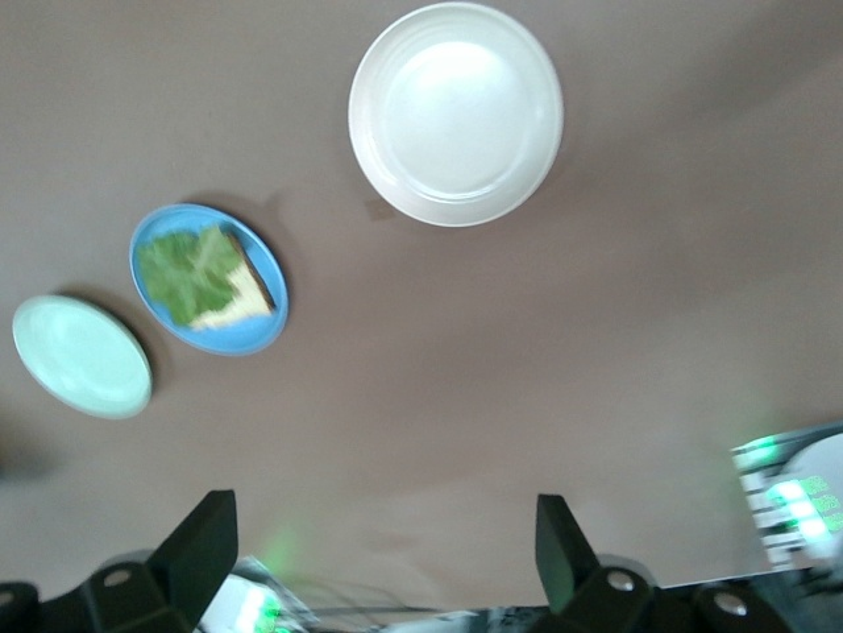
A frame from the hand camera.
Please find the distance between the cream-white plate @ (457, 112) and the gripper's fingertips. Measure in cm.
41.6
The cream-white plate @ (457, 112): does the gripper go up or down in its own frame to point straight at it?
up
